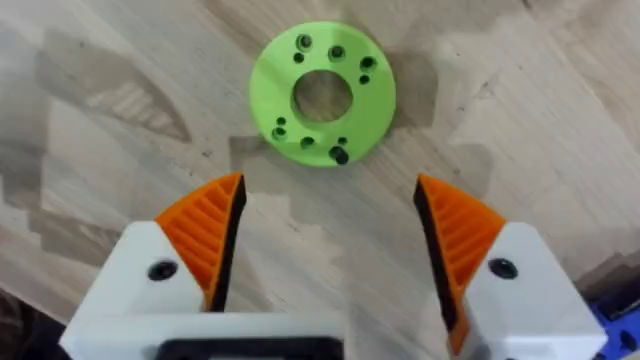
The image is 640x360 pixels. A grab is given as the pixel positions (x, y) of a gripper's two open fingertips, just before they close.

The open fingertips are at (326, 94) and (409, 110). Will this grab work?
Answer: Yes

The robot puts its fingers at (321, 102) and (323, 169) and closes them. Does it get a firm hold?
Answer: Yes

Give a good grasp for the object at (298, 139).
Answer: [[236, 76], [315, 93]]

